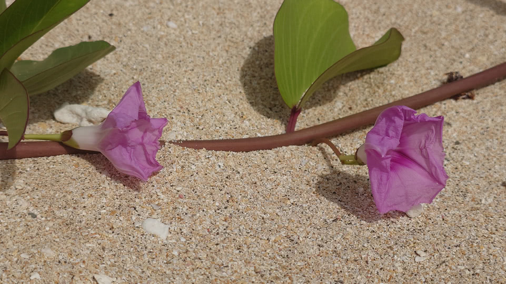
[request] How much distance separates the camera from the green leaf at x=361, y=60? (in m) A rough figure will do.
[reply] 0.33
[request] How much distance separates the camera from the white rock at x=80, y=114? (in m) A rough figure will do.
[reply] 0.31
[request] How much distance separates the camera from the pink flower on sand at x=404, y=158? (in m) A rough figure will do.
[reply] 0.28
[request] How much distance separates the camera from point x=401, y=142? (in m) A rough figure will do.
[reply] 0.28
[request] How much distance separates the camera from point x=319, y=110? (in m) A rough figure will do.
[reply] 0.35
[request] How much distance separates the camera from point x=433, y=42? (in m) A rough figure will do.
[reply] 0.38
